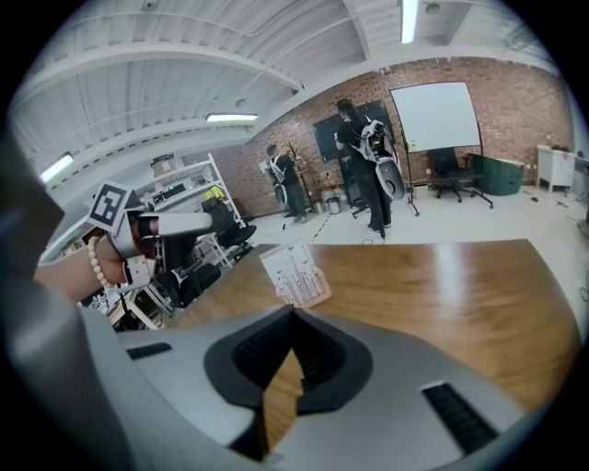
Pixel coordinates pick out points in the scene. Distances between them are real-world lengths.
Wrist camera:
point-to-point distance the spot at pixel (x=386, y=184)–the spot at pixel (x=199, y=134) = 13 ft.
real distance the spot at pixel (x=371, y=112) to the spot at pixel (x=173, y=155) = 11 ft.
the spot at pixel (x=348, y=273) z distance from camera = 1 ft.
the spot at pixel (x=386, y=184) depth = 4 ft.
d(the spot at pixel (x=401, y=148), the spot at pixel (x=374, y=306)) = 10 ft.
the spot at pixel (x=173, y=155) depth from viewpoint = 6 ft.
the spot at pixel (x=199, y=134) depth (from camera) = 8 ft.
